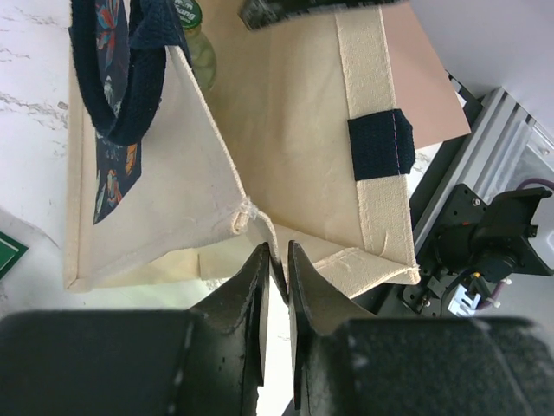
Q: How do pixel (305, 224) and pixel (473, 144) compare, which is closer to the camera? Tell me briefly.
A: Pixel (305, 224) is the nearer one.
Q: What's the spatial distance between pixel (426, 68) and pixel (28, 248)? Tell me briefly.
A: approx 549 mm
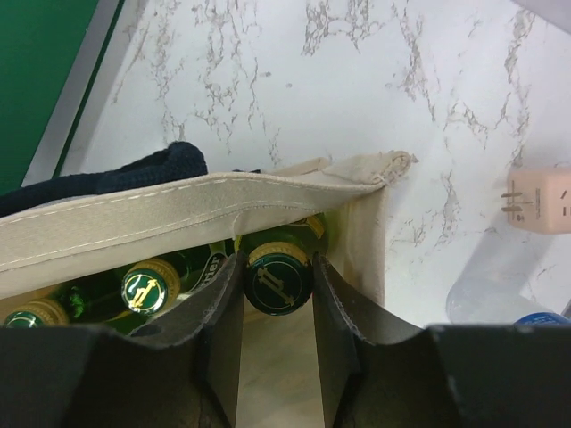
Q: How do pixel (135, 349) and pixel (423, 69) compare, which is closer to the camera? Tell me briefly.
A: Pixel (135, 349) is the nearer one.
Q: What's the spatial distance between pixel (423, 69) and pixel (396, 149)? Tell me briefly.
A: approx 82 mm
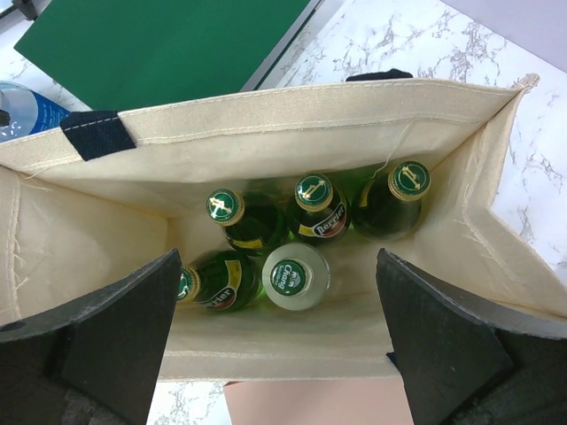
Q: How do pixel (328, 411) and pixel (504, 228) compare, which is closer to the camera? Tell me briefly.
A: Pixel (504, 228) is the nearer one.
Q: What's the spatial distance between pixel (302, 369) and pixel (276, 332)? Tell me briefly.
A: approx 82 mm
